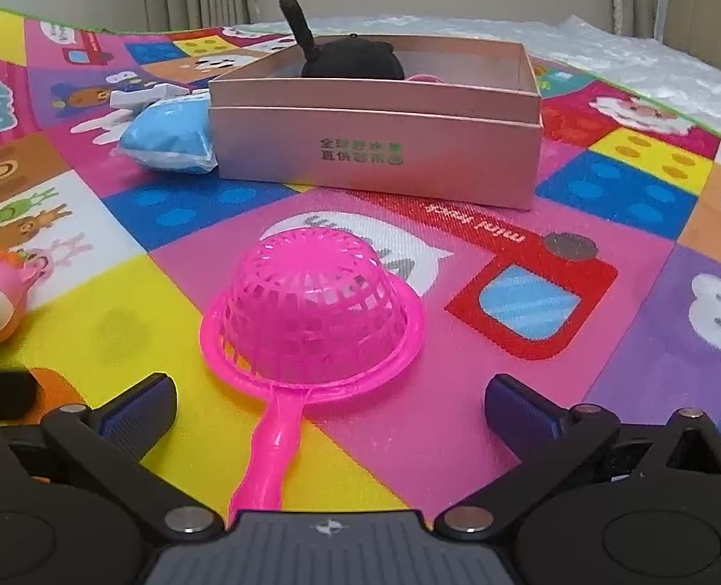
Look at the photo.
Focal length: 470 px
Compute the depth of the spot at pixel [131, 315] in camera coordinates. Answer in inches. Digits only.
7.1
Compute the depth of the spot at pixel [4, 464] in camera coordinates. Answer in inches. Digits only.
2.2
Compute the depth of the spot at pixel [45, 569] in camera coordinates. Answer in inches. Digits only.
1.6
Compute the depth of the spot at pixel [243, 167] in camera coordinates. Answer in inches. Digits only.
11.2
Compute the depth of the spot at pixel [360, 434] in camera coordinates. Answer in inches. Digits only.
5.4
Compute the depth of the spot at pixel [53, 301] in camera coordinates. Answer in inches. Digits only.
7.3
